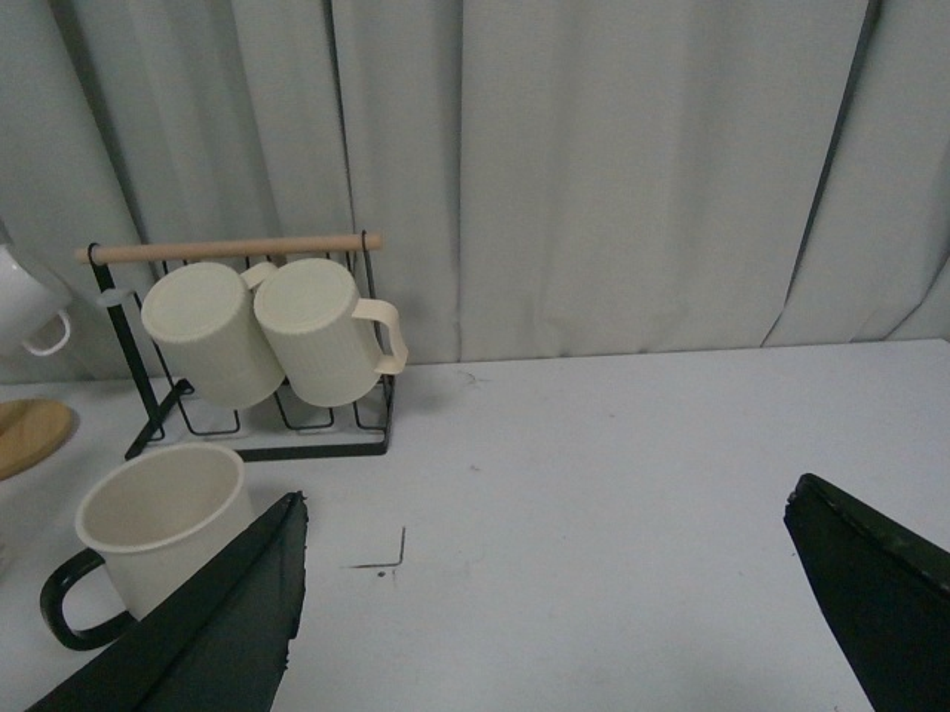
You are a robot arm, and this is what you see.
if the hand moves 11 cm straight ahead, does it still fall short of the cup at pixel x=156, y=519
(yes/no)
yes
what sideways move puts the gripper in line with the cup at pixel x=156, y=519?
22.5 cm left
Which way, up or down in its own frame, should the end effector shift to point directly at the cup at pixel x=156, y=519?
down
